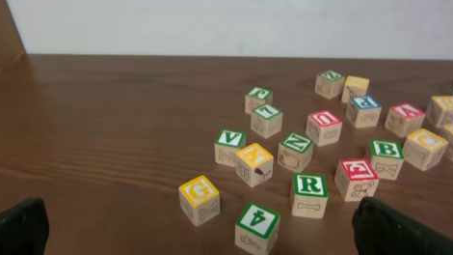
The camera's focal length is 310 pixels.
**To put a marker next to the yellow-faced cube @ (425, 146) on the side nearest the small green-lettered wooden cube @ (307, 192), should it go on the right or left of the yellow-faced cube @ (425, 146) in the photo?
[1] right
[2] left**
2

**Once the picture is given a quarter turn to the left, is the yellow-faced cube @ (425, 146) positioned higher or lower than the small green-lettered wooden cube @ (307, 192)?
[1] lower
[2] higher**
2

